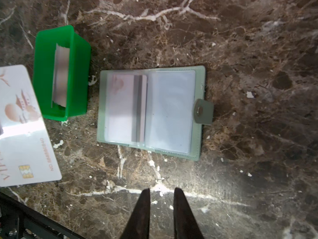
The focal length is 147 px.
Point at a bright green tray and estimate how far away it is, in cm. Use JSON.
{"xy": [79, 67], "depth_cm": 23.1}
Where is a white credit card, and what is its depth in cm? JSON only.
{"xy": [9, 124], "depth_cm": 11.0}
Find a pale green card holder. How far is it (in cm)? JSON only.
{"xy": [195, 140], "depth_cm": 17.3}
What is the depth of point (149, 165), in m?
0.205
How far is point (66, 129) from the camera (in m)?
0.276
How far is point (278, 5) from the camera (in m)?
0.149
